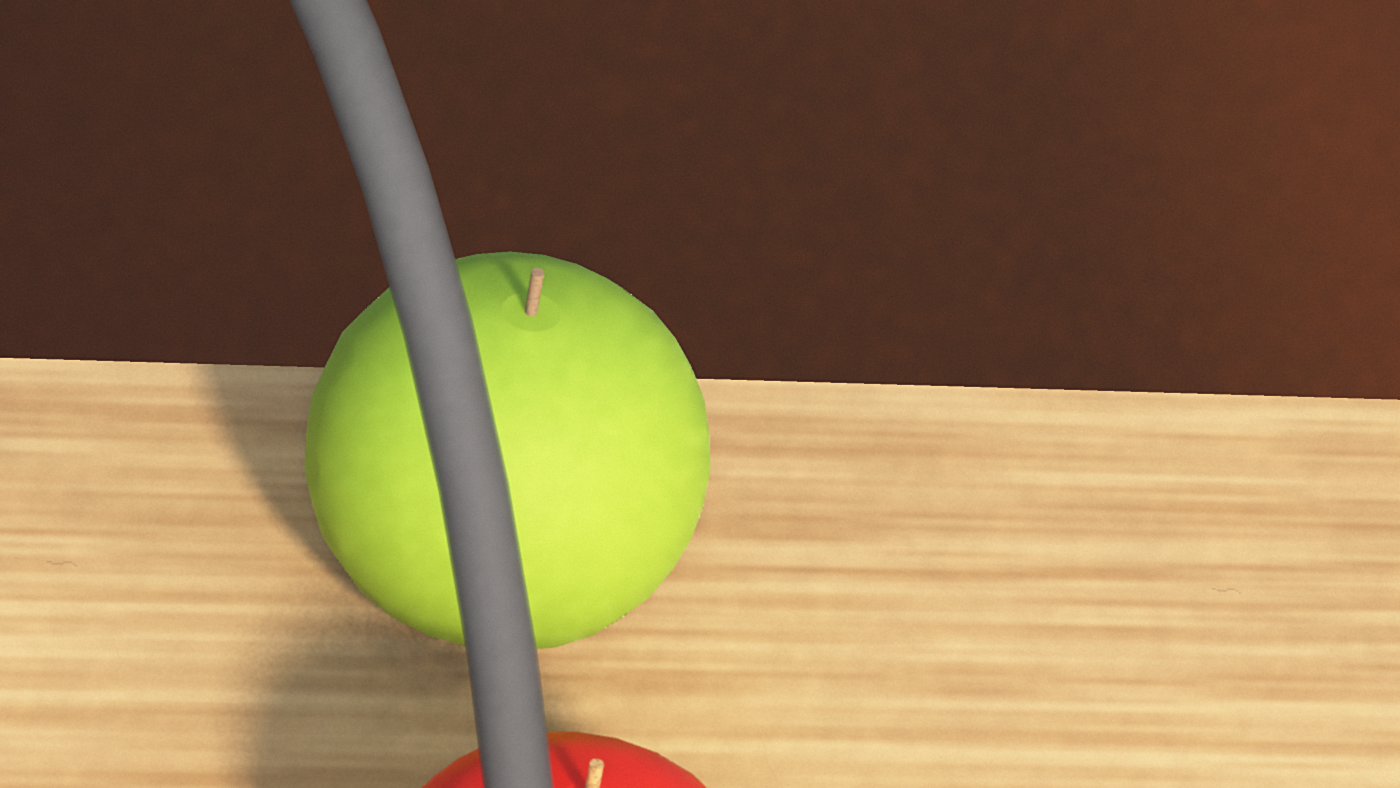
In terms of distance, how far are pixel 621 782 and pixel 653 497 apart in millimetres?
94

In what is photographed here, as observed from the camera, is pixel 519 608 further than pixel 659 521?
No

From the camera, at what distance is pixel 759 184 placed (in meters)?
2.39

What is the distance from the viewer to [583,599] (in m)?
1.04

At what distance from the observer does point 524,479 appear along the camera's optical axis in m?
1.02

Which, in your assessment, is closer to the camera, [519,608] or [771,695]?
[519,608]

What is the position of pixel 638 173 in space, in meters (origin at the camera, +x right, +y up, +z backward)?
(-0.027, 0.098, -2.387)

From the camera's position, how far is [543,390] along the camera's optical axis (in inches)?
40.38

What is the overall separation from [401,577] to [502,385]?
0.142ft

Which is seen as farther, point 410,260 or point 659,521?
point 659,521

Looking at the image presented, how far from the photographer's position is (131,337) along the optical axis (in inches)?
88.89

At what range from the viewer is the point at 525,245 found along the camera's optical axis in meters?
2.34

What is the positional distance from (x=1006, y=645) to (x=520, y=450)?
0.418ft

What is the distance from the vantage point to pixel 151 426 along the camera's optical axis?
1106 mm

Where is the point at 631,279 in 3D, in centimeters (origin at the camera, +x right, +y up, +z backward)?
(-3.0, 5.0, -233.3)

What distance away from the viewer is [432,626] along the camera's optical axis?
104.6cm

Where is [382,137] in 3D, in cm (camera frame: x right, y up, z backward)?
(-3.4, 2.7, -57.3)

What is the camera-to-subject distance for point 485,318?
3.394 feet

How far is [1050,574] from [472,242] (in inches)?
48.79

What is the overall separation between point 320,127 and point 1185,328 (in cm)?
39.2

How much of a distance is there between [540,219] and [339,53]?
5.843 feet
